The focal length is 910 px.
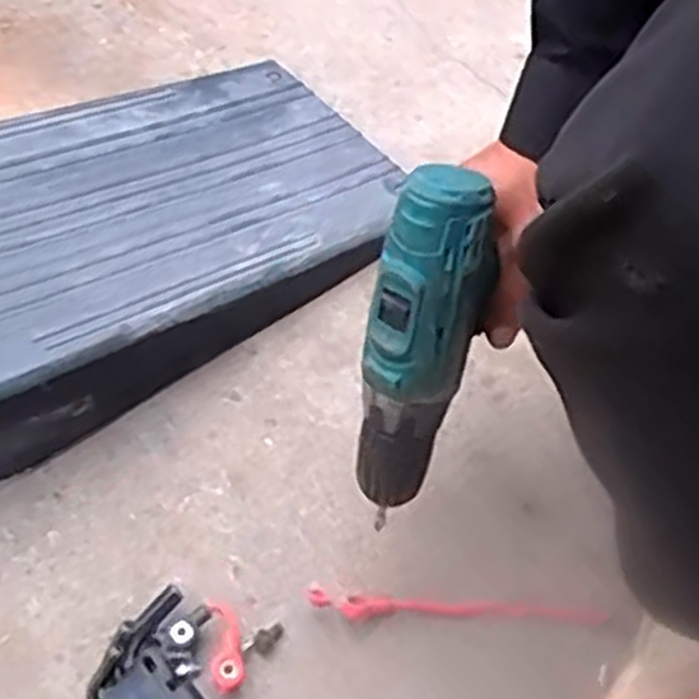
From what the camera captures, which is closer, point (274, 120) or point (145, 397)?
point (145, 397)

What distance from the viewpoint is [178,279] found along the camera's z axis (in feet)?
1.99

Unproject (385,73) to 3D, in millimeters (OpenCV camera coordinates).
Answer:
(34, -261, 835)

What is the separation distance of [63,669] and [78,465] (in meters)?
0.12

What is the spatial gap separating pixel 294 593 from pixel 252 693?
5.6cm

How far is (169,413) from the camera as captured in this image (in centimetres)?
62.0

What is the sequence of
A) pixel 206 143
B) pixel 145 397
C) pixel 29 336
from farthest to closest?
1. pixel 206 143
2. pixel 145 397
3. pixel 29 336

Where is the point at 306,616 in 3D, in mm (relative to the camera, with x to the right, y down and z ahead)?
(-24, 147, 545)

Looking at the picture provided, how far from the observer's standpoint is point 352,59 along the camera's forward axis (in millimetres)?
847

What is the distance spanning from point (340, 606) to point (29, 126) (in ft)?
1.37

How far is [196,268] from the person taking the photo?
2.026 feet

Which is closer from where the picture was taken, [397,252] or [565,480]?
[397,252]

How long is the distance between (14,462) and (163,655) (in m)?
0.15

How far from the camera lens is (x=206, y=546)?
570mm

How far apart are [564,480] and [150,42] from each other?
0.57 m

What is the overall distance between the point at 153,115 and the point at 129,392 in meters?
0.24

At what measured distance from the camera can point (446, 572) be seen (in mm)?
564

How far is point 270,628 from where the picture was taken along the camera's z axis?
54.2 centimetres

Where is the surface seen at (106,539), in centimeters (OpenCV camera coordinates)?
(-14.6, 11.1, 57.2)

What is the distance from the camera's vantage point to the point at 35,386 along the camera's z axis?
1.786 feet

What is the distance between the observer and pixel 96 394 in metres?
0.58

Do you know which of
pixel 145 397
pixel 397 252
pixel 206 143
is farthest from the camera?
pixel 206 143

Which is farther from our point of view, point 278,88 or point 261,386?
point 278,88
